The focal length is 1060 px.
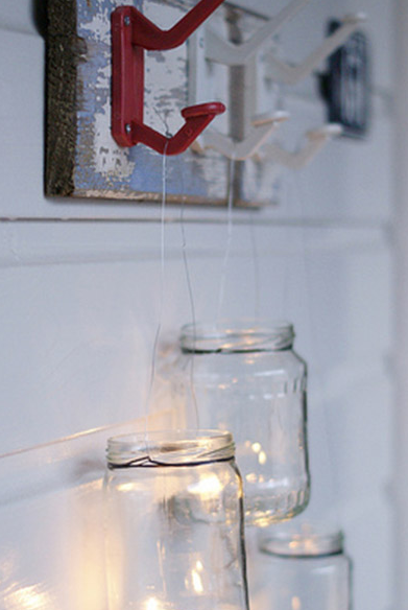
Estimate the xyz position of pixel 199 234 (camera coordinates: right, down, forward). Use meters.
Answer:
(0.00, -0.07, 1.07)

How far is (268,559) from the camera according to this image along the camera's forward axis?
1.17 metres

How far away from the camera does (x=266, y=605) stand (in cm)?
117

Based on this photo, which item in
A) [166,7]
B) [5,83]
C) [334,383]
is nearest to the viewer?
[5,83]

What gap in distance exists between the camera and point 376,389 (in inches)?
62.8

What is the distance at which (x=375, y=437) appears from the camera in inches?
62.4

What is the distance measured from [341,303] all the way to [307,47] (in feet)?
1.13

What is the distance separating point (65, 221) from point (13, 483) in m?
0.21

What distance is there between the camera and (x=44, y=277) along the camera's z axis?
84cm

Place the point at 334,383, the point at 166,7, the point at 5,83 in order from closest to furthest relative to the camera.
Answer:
1. the point at 5,83
2. the point at 166,7
3. the point at 334,383

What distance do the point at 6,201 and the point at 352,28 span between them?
0.50 metres

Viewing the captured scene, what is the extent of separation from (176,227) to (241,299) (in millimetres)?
166

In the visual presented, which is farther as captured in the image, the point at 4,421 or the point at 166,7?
the point at 166,7

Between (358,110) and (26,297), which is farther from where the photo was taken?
(358,110)

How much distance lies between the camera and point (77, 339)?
0.88 meters

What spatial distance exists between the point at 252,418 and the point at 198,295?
15cm

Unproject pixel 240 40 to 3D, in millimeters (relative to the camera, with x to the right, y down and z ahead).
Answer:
(38, -275, 1121)

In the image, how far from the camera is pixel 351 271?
4.90ft

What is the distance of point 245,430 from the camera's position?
1.00 m

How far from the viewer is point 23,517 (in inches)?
31.8

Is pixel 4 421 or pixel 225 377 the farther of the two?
pixel 225 377

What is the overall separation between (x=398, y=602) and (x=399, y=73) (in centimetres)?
83

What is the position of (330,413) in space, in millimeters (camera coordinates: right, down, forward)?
(169, 144, 1411)
